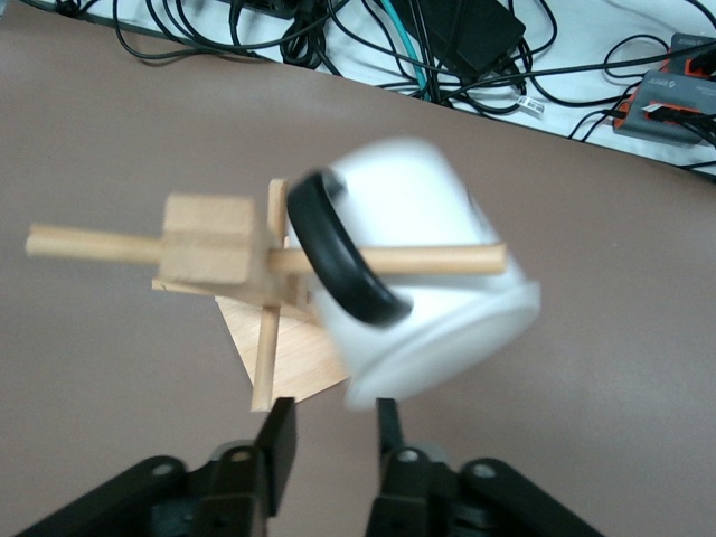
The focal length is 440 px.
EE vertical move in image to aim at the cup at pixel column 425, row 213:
up
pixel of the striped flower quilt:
striped flower quilt not found
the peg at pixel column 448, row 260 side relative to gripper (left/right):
right
